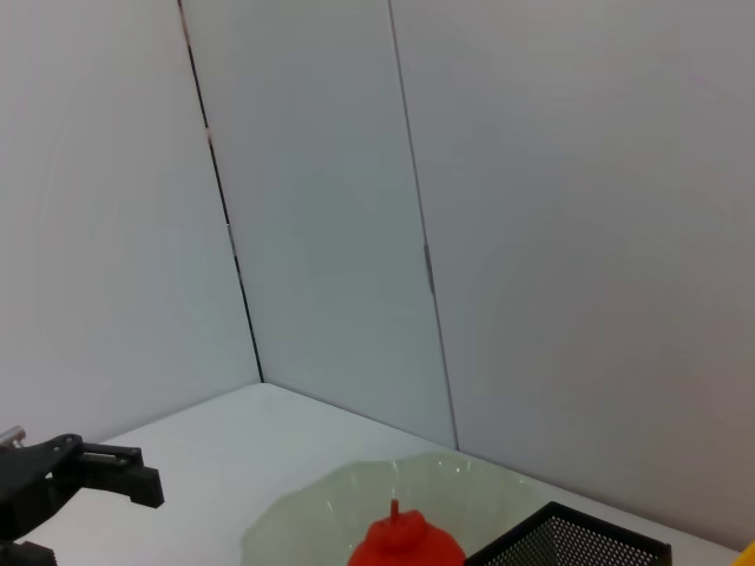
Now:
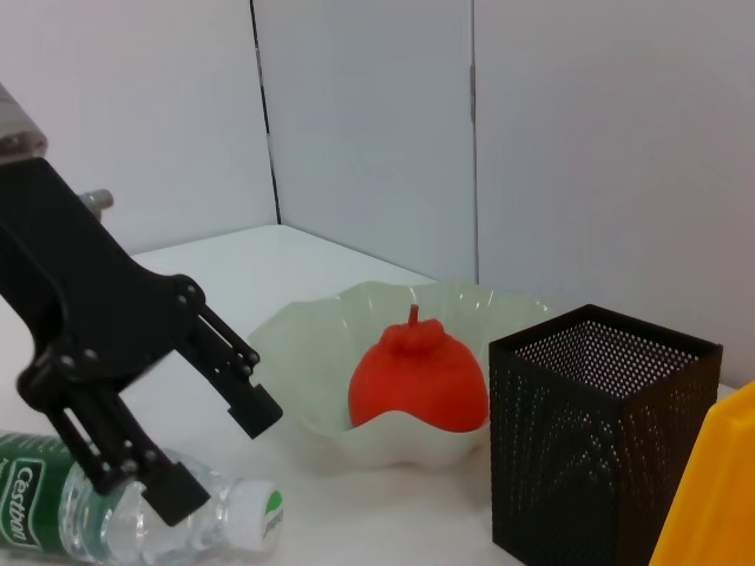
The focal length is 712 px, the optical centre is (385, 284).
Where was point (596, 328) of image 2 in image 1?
[561, 524]
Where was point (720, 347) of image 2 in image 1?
[668, 546]
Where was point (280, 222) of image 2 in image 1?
[263, 380]
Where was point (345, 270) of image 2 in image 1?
[329, 432]
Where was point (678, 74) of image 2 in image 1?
[606, 259]
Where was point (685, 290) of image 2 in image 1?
[646, 447]
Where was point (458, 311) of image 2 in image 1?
[439, 483]
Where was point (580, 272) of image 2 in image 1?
[550, 430]
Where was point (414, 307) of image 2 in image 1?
[394, 502]
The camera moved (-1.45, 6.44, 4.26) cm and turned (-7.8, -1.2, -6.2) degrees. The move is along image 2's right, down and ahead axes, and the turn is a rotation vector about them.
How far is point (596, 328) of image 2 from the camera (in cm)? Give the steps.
In image 1: (561, 524)
Lens distortion: small
Corrected for the turn = (561, 524) rotated by (7.8, 1.2, 6.2) degrees = (549, 439)
Shift in y = 439 - 328 = 111 px
Pixels from centre = 439 - 284 = 155 px
Depth = (focal length × move down - pixels from centre × move ahead) / shift = (712 × 6.44 - 155 × 4.26) / 111 = (4585.28 - 660.3) / 111 = 3924.98 / 111 = 35.4 cm
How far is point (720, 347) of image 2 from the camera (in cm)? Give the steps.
In image 1: (668, 546)
Lens distortion: small
Corrected for the turn = (668, 546) rotated by (7.8, 1.2, 6.2) degrees = (649, 471)
Shift in y = 471 - 347 = 124 px
Pixels from centre = 471 - 284 = 187 px
Depth = (focal length × move down - pixels from centre × move ahead) / shift = (712 × 6.44 - 187 × 4.26) / 124 = (4585.28 - 796.62) / 124 = 3788.66 / 124 = 30.6 cm
